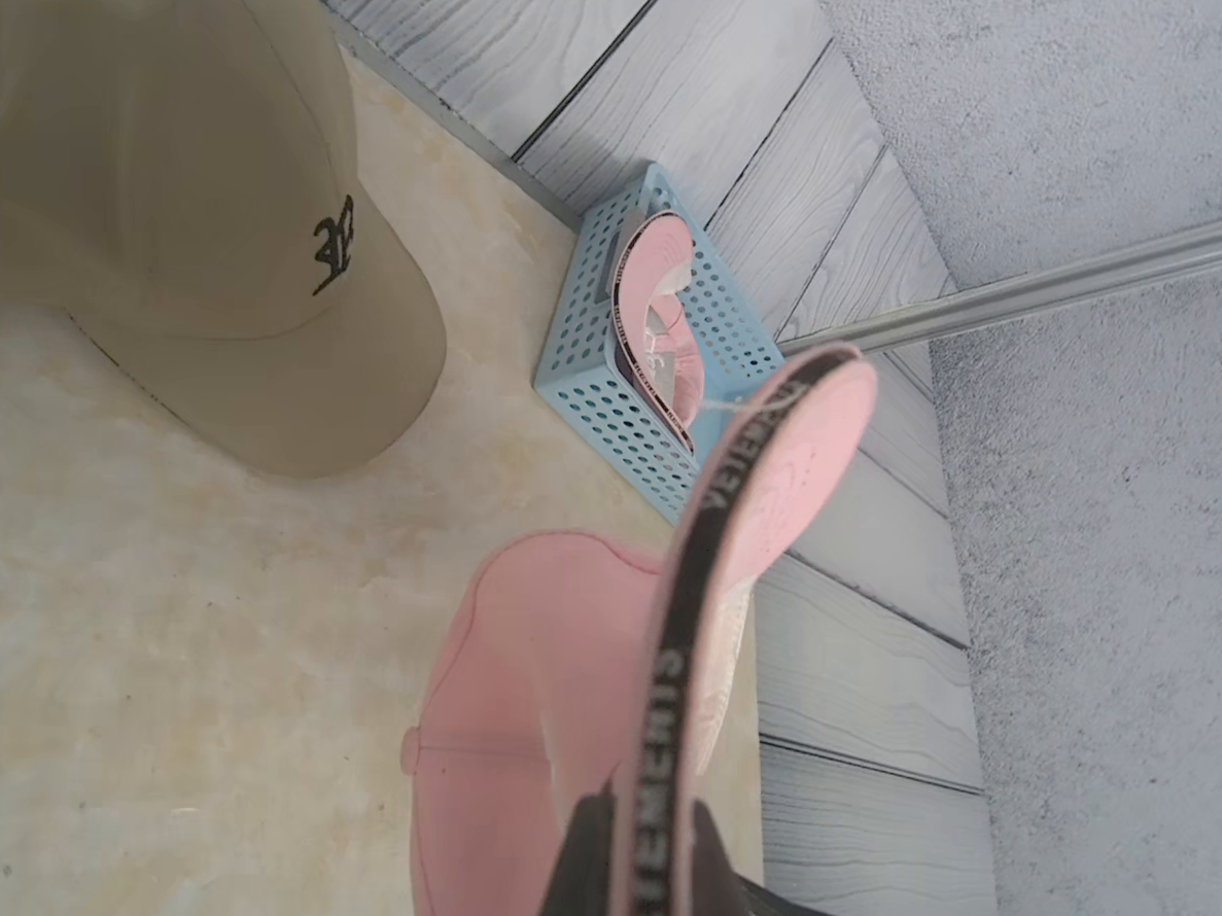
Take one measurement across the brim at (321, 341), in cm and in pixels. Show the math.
True span ≈ 16.1 cm
Opposite edges: (170, 410), (432, 292)
Apparent span = √((432 − 170)² + (410 − 292)²) = 287 px
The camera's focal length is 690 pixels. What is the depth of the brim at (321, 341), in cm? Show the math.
Distance = focal length × true span / apparent span = 690 × 16.1 / 287 = 38.7 cm
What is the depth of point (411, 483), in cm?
42.3
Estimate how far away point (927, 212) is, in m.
0.644
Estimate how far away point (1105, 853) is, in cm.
60.2
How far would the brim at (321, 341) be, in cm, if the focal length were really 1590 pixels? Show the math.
Distance = focal length × true span / apparent span = 1590 × 16.1 / 287 = 89.2 cm
